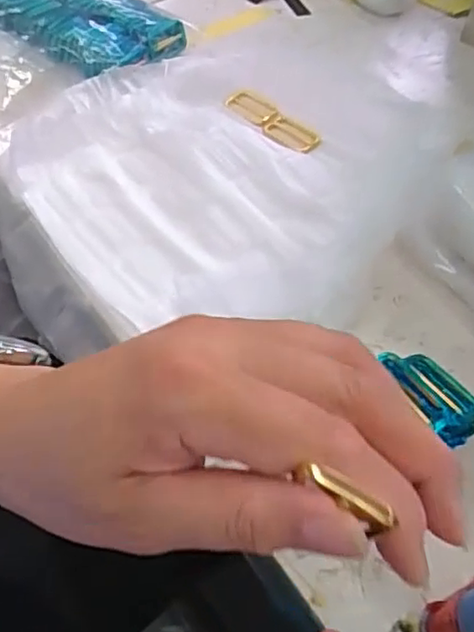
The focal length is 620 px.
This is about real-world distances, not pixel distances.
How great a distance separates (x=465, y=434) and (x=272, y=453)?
0.185 m

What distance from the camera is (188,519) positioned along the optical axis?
0.201m

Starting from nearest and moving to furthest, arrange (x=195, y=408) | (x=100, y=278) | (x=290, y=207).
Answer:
(x=195, y=408), (x=100, y=278), (x=290, y=207)

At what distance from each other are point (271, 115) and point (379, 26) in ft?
0.662

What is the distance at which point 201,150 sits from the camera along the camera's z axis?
45.9 cm

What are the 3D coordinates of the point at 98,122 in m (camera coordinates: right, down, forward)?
(-0.112, -0.157, 0.480)

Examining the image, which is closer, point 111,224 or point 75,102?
point 111,224

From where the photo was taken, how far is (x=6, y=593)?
0.386 meters

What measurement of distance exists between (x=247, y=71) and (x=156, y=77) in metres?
0.084

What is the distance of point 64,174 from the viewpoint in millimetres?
454

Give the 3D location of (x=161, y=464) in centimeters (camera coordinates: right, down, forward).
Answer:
(-2.5, 4.6, 20.3)

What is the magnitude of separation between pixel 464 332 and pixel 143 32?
1.235 ft

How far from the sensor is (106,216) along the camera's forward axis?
43.6cm

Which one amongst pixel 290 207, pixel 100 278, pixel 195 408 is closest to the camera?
pixel 195 408

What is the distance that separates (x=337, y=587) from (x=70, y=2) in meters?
0.542

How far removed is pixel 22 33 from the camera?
21.85 inches

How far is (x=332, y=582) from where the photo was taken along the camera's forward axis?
32.5 cm

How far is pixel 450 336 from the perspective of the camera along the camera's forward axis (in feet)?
1.360

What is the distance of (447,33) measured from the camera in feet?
2.048

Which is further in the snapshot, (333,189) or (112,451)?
(333,189)

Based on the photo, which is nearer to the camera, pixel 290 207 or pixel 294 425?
pixel 294 425

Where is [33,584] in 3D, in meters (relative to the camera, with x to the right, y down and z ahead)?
(-0.131, 0.168, 0.408)

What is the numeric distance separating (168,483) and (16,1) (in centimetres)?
55.0
